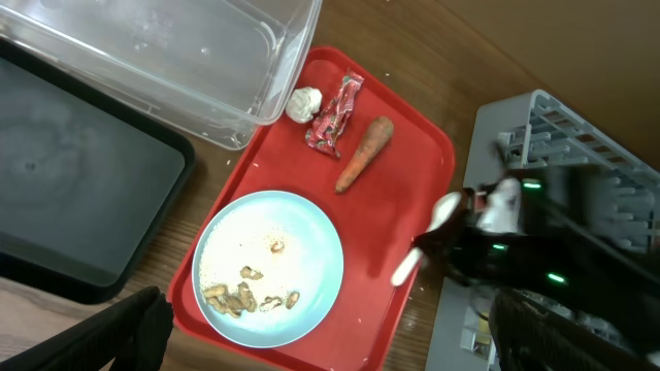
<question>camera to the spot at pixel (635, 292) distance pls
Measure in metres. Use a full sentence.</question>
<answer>Relative to the camera, the spot at pixel (635, 292) sits at a depth of 0.230 metres.</answer>
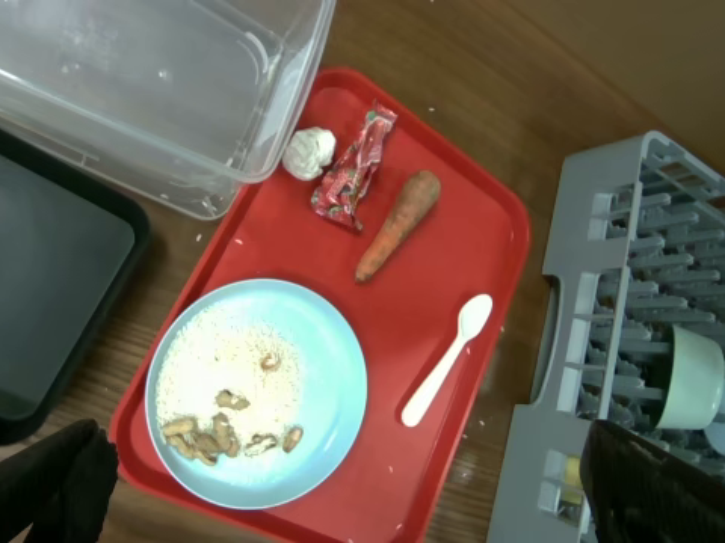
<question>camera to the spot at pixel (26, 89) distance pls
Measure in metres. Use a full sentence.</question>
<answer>Relative to the camera, the spot at pixel (26, 89) sits at a depth of 0.285 metres.</answer>
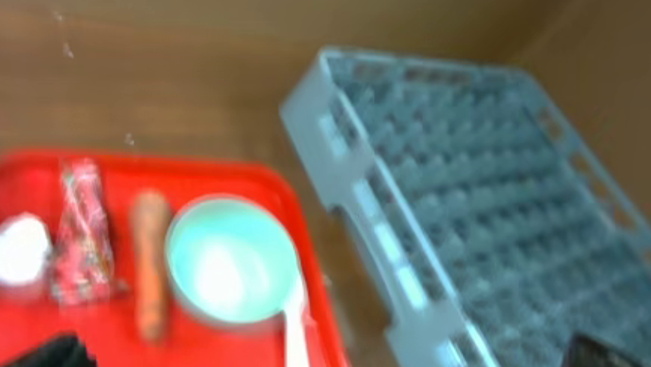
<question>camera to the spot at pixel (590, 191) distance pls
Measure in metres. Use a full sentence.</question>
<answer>Relative to the camera, the spot at pixel (590, 191) sits at a depth of 0.793 metres.</answer>
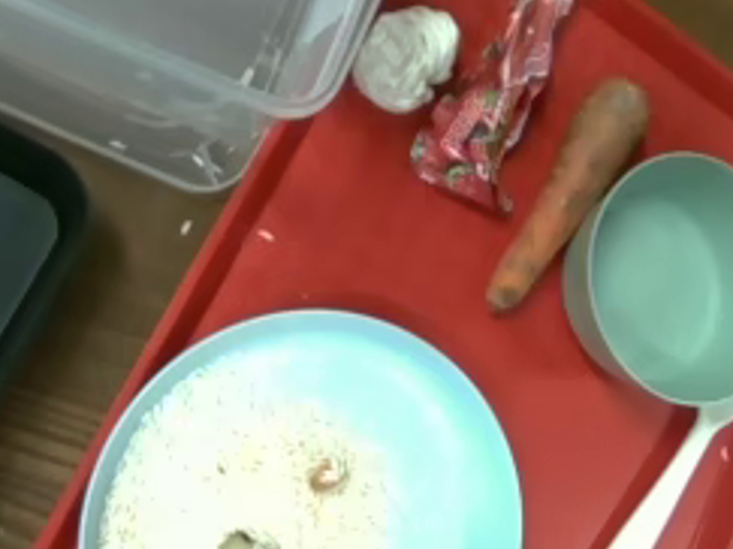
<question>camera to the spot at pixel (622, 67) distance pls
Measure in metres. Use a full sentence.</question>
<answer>Relative to the camera, the spot at pixel (622, 67) sits at a depth of 0.499 metres.</answer>
